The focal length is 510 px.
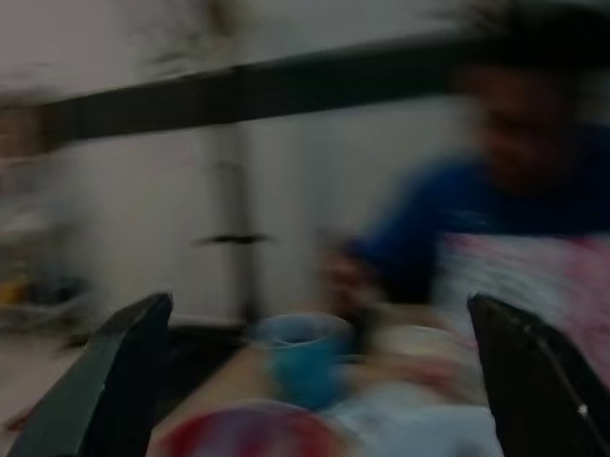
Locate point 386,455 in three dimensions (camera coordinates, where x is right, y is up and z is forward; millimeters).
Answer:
(61, -170, 371)

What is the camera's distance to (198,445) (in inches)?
16.15

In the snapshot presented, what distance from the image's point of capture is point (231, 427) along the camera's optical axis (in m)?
0.419

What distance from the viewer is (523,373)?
0.278ft

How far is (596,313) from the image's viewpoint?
0.385 m

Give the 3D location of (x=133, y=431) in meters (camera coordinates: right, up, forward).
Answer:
(-0.028, -0.033, 0.080)

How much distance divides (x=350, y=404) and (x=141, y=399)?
0.474 meters

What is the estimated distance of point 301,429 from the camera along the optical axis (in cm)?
38.6

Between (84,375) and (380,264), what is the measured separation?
82.7 cm

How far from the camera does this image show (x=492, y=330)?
9.8cm

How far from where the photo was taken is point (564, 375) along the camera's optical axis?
0.247ft

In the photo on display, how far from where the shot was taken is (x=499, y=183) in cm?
77.4

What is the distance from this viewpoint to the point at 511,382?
8.9cm

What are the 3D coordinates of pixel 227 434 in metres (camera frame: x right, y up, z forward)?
(-0.065, -0.174, 0.417)
